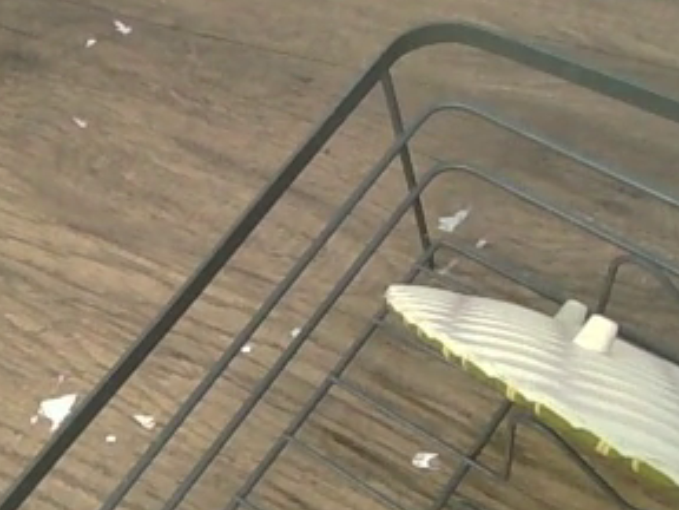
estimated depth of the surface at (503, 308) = 27 cm
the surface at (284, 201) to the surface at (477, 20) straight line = 14 cm
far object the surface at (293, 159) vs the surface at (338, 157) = the surface at (338, 157)
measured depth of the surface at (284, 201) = 44 cm
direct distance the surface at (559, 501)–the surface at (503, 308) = 12 cm
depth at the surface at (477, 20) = 48 cm
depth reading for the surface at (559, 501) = 35 cm
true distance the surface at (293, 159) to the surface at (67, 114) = 24 cm
